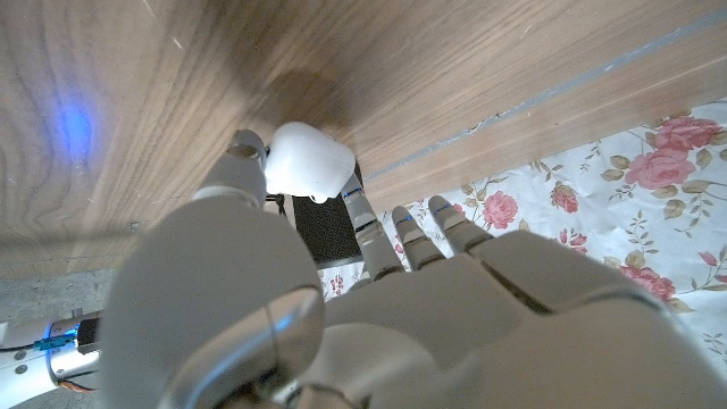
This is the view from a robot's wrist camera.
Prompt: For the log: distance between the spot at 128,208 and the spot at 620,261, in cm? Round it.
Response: About 66 centimetres, straight-line.

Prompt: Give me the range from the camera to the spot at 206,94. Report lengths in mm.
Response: The depth is 143 millimetres.

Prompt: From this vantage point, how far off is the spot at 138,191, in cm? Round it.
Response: Maybe 25 centimetres.

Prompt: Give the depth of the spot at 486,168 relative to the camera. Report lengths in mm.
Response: Estimated at 425 millimetres.

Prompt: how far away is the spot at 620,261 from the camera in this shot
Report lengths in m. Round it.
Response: Close to 0.38 metres.

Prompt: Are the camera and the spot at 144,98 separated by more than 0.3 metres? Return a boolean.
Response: False

